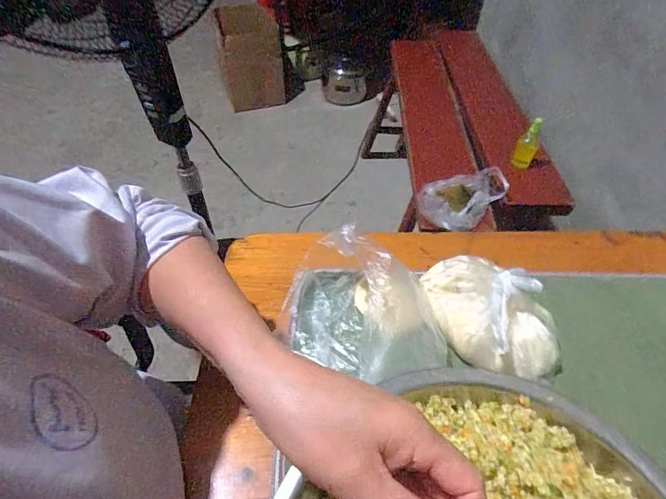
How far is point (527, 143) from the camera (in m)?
0.912
